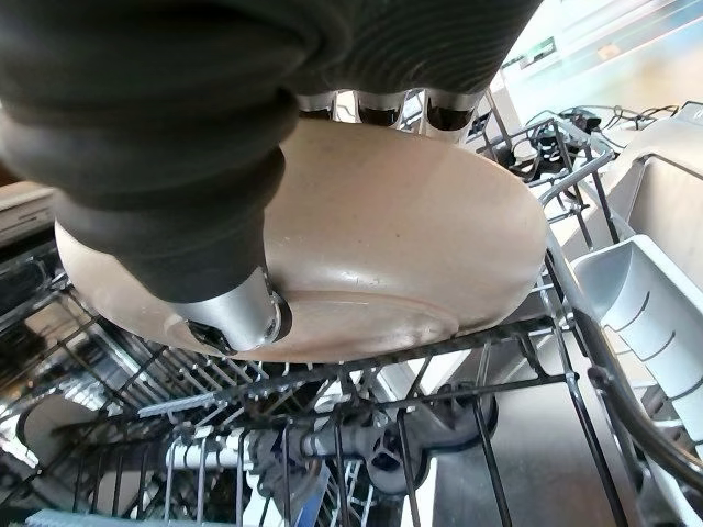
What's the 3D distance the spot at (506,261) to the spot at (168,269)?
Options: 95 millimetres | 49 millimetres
95 millimetres
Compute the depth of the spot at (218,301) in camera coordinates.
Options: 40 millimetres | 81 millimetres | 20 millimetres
81 millimetres
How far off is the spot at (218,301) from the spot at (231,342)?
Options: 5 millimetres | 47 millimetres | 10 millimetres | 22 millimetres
22 millimetres
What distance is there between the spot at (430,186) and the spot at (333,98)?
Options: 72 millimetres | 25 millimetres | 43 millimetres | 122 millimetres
43 millimetres
